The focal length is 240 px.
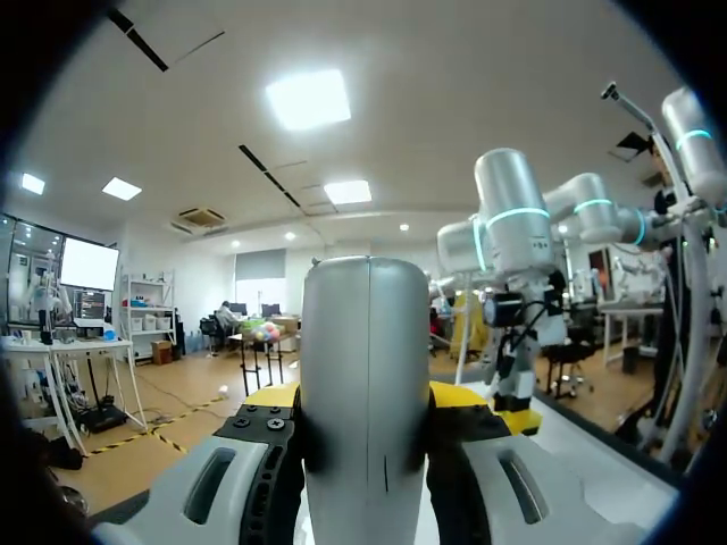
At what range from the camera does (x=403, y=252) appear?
521.0 centimetres

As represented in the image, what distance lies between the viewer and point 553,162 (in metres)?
2.18

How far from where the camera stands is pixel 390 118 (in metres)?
1.85

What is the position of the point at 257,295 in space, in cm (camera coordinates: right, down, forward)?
(-256.5, 33.9, 510.3)

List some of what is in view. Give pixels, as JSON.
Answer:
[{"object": "probe", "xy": [367, 387]}]

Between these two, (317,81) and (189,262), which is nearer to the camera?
(317,81)

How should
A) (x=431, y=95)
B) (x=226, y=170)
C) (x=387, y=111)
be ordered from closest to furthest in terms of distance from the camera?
(x=431, y=95) → (x=387, y=111) → (x=226, y=170)

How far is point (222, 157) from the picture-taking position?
6.619 ft

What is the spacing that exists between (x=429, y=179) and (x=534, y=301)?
319.1 centimetres

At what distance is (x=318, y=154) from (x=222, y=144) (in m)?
1.08

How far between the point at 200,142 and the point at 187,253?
3409 mm

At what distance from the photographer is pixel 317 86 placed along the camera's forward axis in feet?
4.29

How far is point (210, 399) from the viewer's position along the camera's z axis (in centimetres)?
197.6

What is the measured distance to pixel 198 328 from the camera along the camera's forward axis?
13.813 feet

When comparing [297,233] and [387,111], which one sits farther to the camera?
[297,233]

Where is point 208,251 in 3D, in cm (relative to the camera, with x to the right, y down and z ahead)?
(-374.1, -68.8, 467.9)

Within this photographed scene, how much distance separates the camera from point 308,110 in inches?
61.16

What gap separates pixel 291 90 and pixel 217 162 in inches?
55.08
